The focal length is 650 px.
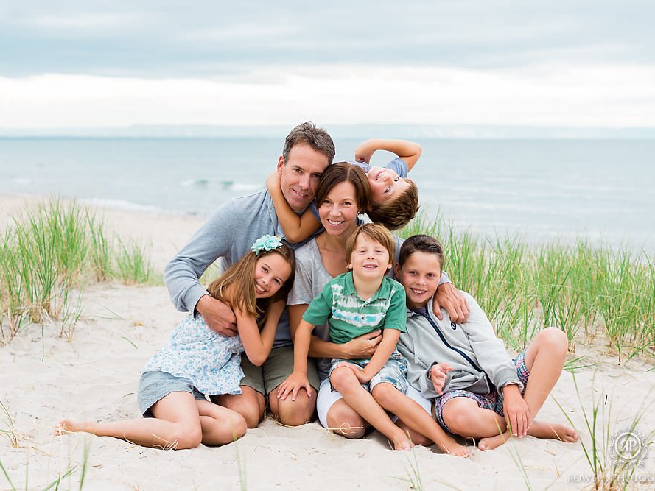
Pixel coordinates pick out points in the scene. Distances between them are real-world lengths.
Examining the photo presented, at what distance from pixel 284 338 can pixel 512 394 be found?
4.42ft

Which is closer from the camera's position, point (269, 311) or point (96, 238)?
point (269, 311)

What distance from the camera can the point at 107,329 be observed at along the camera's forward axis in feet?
16.3

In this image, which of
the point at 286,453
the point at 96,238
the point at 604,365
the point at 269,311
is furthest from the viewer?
the point at 96,238

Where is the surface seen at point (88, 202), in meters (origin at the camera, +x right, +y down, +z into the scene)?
(-7.46, -1.33, 20.34)

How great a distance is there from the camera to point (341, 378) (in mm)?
3263

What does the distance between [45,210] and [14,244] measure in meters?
0.49

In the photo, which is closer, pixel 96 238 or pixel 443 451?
pixel 443 451

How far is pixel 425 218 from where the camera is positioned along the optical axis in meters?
5.97

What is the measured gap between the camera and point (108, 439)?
2977 mm

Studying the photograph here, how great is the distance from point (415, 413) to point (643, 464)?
1004 millimetres

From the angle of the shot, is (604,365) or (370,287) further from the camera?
(604,365)

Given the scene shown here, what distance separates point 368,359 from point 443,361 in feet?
1.28

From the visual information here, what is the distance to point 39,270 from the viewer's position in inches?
179

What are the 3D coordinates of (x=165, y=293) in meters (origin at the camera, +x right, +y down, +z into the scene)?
(-1.54, 0.46, 6.21)

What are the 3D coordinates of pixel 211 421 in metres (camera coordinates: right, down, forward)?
(-0.57, 0.86, 3.20)

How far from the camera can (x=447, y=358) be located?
133 inches

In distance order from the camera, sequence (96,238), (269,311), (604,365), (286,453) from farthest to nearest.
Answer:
(96,238), (604,365), (269,311), (286,453)

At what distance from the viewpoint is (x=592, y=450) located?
304cm

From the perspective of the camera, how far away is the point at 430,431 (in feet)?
10.3

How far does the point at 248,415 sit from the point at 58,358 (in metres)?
1.59

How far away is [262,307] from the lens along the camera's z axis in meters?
3.58

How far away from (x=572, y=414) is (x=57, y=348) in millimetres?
3297
